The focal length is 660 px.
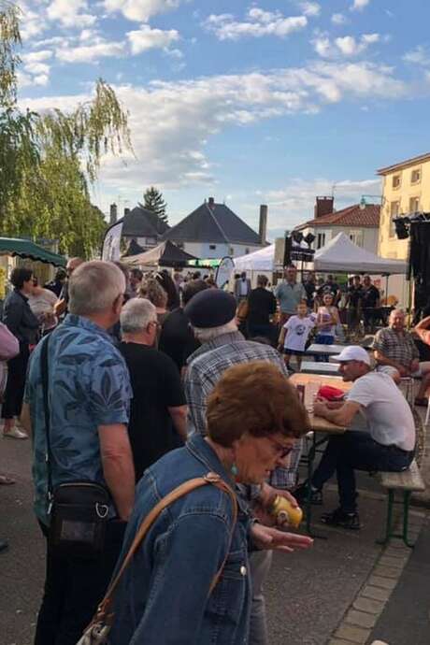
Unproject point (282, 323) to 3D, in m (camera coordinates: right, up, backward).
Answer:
(1.43, -0.03, -13.84)

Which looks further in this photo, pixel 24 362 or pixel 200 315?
pixel 24 362

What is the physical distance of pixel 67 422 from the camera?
238 centimetres

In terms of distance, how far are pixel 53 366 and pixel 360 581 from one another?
2777mm

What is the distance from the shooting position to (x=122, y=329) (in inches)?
136

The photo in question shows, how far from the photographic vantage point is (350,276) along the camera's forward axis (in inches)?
1139

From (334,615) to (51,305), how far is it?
5141 millimetres

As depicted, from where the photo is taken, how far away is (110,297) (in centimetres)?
255

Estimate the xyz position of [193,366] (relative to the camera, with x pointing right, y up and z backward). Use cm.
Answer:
(-10, -21, -310)

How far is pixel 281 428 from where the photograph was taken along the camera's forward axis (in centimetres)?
157

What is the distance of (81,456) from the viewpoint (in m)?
2.38

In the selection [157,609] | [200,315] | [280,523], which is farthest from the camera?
[200,315]

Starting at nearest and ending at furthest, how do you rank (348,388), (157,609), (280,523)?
1. (157,609)
2. (280,523)
3. (348,388)

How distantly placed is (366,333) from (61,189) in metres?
10.6

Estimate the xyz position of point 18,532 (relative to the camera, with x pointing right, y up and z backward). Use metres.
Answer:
(-1.37, -1.46, -4.57)

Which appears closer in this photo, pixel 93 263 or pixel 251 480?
pixel 251 480

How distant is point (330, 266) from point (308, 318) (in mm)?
7787

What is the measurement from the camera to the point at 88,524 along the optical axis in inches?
89.5

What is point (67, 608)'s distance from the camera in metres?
2.38

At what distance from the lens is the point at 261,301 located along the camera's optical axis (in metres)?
11.0

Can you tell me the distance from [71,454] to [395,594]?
2609 mm

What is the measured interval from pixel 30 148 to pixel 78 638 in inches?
663

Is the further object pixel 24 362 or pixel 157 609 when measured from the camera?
pixel 24 362
